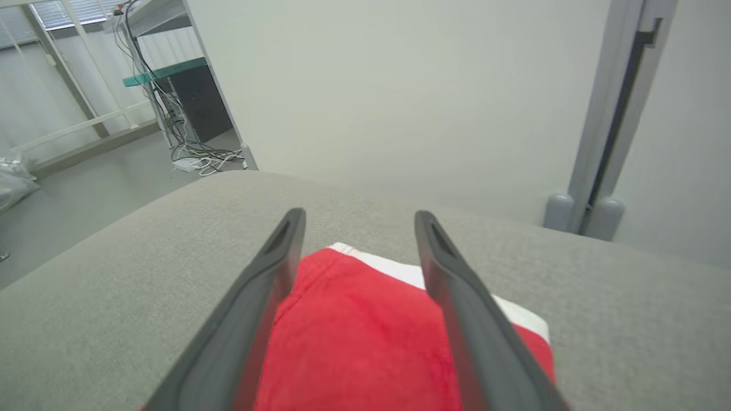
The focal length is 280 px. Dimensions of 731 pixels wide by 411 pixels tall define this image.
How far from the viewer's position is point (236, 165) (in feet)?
4.728

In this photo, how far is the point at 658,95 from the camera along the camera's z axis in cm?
34.5

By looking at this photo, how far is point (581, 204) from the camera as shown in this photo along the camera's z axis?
1.523 feet

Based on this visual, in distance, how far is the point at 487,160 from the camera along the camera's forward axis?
51.4cm

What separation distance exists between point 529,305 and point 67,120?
3.070 m

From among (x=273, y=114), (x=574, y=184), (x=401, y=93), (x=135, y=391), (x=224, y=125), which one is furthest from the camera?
(x=224, y=125)

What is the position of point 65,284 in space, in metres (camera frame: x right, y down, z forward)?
(-0.329, 0.094, 0.293)

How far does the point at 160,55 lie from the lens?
1.882 meters

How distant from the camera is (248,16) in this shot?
0.665 meters

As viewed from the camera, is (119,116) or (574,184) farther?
(119,116)

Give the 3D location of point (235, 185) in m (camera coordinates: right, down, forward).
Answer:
(-0.205, -0.025, 0.450)

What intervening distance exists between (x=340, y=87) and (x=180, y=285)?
0.512m

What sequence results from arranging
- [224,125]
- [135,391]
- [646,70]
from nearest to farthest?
[135,391] < [646,70] < [224,125]

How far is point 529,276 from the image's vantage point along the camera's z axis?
20.7 centimetres

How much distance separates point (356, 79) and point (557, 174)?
0.423 meters

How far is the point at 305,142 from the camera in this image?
2.628 ft

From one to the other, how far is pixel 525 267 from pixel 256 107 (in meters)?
0.847

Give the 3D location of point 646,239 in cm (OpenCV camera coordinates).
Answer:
(47.1, 6.5, 44.0)

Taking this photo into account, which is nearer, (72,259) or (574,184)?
(72,259)

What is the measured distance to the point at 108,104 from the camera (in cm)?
217.8

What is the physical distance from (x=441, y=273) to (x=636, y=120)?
1.588 feet

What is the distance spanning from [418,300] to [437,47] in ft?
1.484

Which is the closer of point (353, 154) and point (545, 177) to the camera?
point (545, 177)
